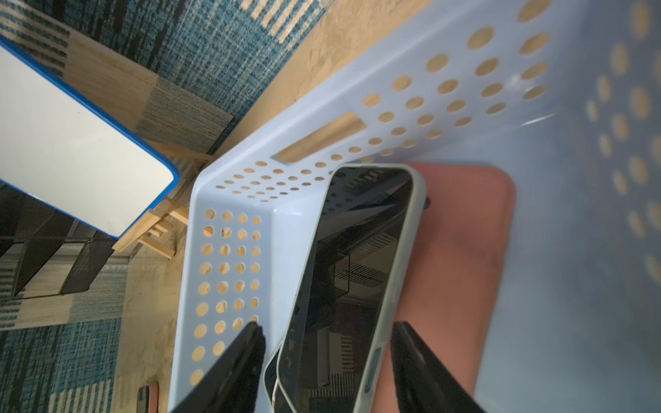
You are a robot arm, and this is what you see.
does the gripper need to shift left to line up with the grey-white-cased phone @ 357,272
True or false?
Answer: False
How much farther forward along the gripper's axis is the grey-white-cased phone @ 357,272 than the fingertips? Don't use digits.
Answer: Five centimetres
